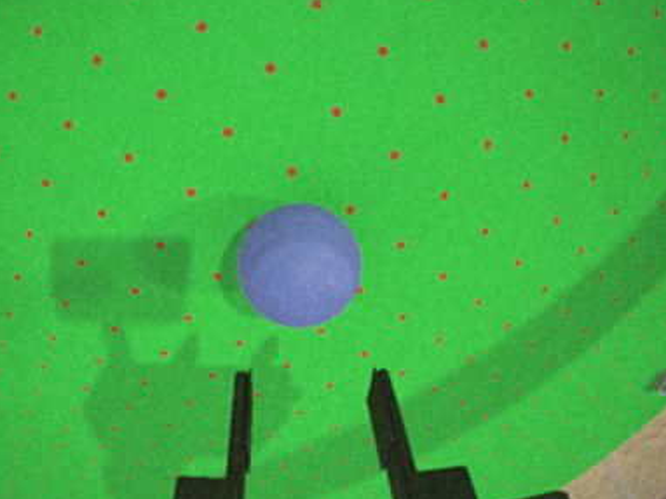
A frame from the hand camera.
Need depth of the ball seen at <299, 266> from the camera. 16.2 centimetres.
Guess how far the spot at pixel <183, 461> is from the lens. 30.8 centimetres.
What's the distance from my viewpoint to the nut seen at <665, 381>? 32.9 centimetres.
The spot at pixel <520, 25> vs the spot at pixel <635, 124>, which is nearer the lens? The spot at pixel <520, 25>.
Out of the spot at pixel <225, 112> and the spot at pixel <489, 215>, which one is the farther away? The spot at pixel <489, 215>.
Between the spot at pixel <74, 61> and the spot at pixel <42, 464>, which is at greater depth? The spot at pixel <42, 464>.
